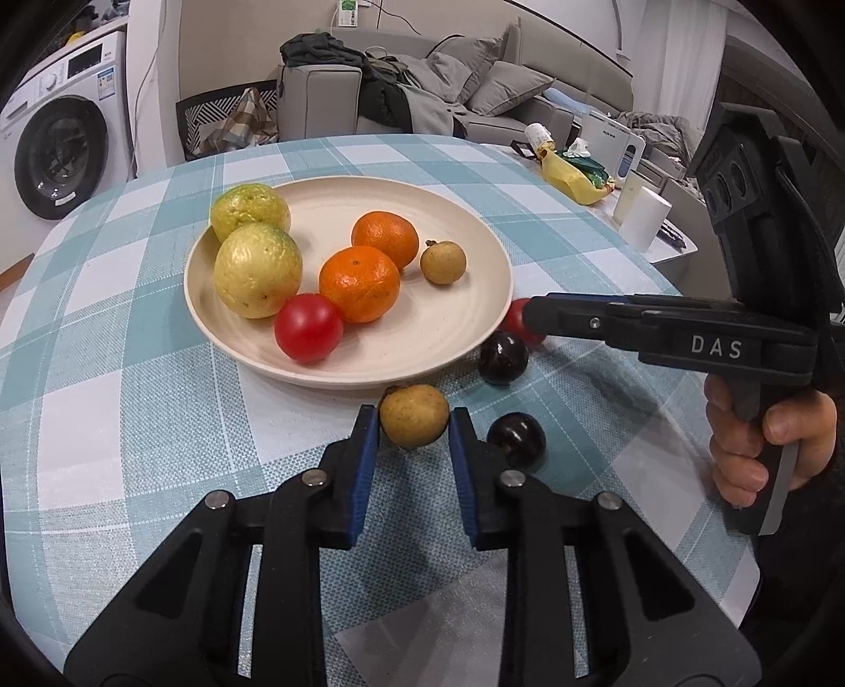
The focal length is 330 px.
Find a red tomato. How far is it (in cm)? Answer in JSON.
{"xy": [309, 325], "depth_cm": 15.2}
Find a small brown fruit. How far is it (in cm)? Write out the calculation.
Pixel: (444, 258)
Edges: (420, 262), (466, 262)
Apparent size = 466 - 420 = 46 px
True size ≈ 3.1 cm
Distance = focal length * true size / apparent size = 330 * 3.1 / 46 = 22.2 cm
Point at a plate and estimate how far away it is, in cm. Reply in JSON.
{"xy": [432, 325], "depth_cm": 20.2}
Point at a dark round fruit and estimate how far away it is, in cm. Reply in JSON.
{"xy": [515, 433], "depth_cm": 14.2}
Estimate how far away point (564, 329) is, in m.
0.137
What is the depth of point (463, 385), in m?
0.181
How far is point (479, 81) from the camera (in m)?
1.272
